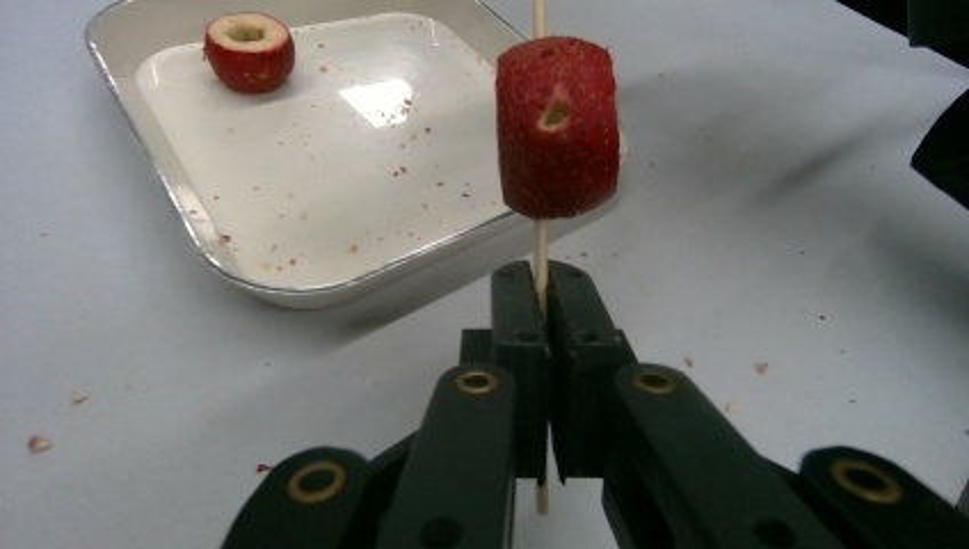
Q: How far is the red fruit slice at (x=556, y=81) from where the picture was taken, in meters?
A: 0.074
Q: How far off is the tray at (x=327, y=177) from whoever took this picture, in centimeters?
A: 16.3
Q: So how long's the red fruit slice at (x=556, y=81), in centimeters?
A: 2.8
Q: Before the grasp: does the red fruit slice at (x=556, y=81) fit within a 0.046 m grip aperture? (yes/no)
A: yes
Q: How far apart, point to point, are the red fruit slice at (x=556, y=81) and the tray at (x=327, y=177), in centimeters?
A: 10.9
